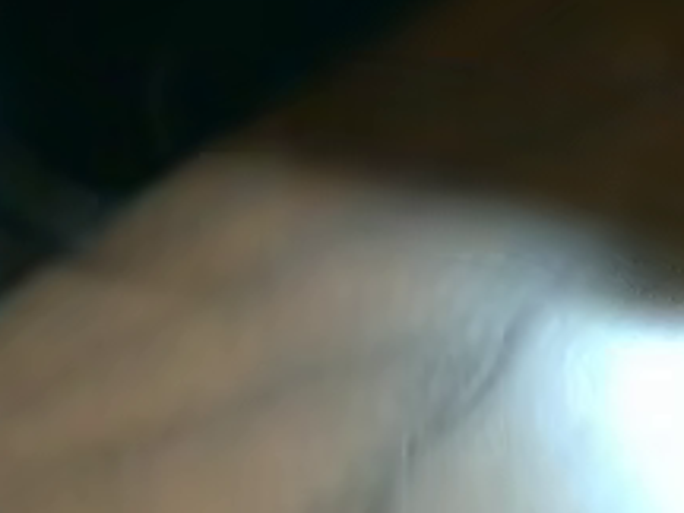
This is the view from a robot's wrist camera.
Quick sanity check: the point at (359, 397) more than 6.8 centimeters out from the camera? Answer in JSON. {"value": true}
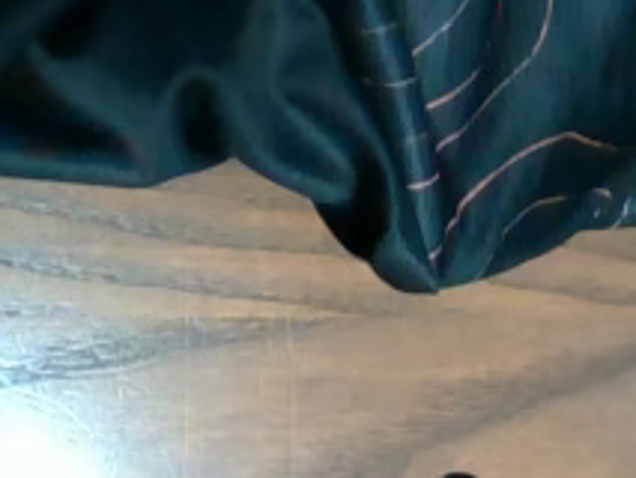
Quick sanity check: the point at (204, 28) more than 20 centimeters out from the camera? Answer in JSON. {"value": false}
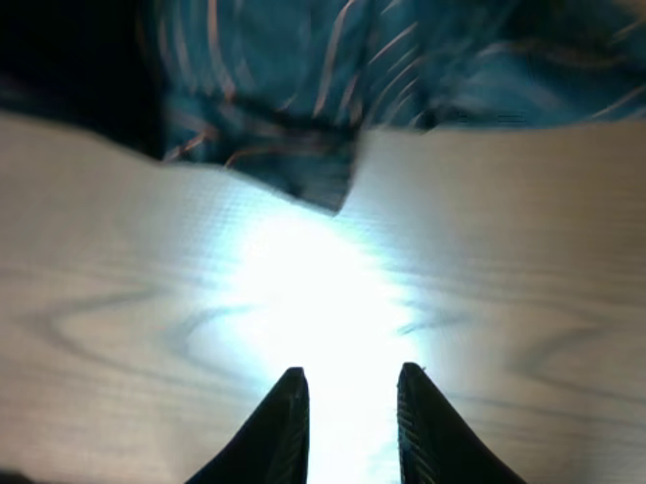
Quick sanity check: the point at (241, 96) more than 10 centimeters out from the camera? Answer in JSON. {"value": true}
